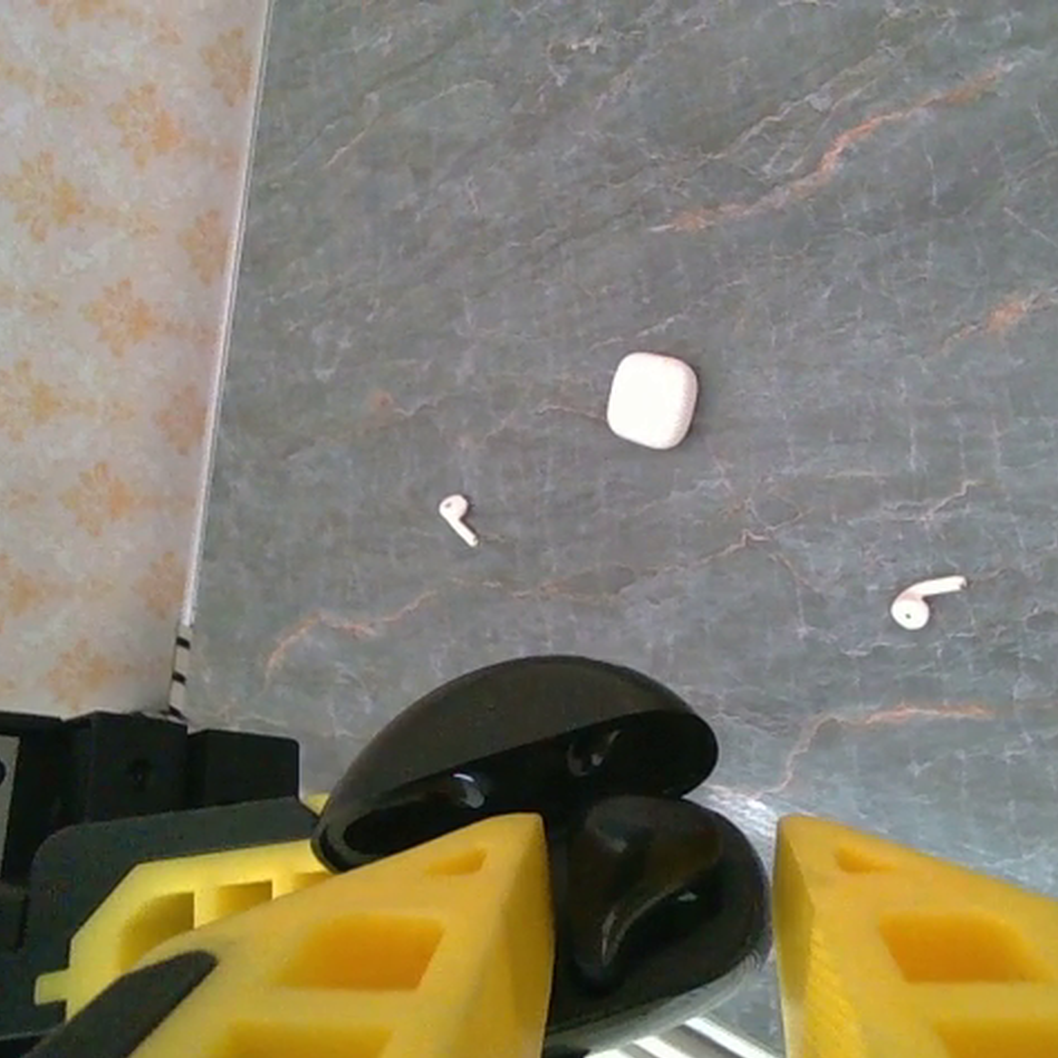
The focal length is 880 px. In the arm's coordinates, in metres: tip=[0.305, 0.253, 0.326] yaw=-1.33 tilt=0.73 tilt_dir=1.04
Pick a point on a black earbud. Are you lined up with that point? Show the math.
Black earbud: at (652, 876)
Going straight down, the gripper lands at: (659, 856)
Offset right in the picture ≈ 0.000 m
Offset up in the picture ≈ -0.002 m
Picture right, in the arm's axes = (cos(yaw), sin(yaw)) = (cos(-1.33), sin(-1.33)) = (0.238, -0.971)
Picture up, in the arm's axes = (-sin(yaw), cos(yaw)) = (0.971, 0.238)
Move = offset right · picture right + offset up · picture up = 0.000 · (0.238, -0.971) + (-0.002) · (0.971, 0.238) = (-0.002, 0.000) m
Goal = tip + move = (0.305, 0.253) + (-0.002, 0.000) = (0.303, 0.253) m
Length of the move = √((-0.002)² + 0.000²) = 0.002 m
Lined up (within 0.02 m)? 0.002 < 0.02, so yes
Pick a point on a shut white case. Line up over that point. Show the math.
Shut white case: at (652, 398)
Going straight down, the gripper lands at: (659, 856)
Offset right in the picture ≈ -0.180 m
Offset up in the picture ≈ 0.108 m
Picture right, in the arm's axes = (cos(yaw), sin(yaw)) = (cos(-1.33), sin(-1.33)) = (0.238, -0.971)
Picture up, in the arm's axes = (-sin(yaw), cos(yaw)) = (0.971, 0.238)
Move = offset right · picture right + offset up · picture up = -0.180 · (0.238, -0.971) + 0.108 · (0.971, 0.238) = (0.062, 0.200) m
Goal = tip + move = (0.305, 0.253) + (0.062, 0.200) = (0.367, 0.453) m
Length of the move = √(0.062² + 0.200²) = 0.209 m
Lined up already (within 0.02 m)? 0.209 ≥ 0.02, so no
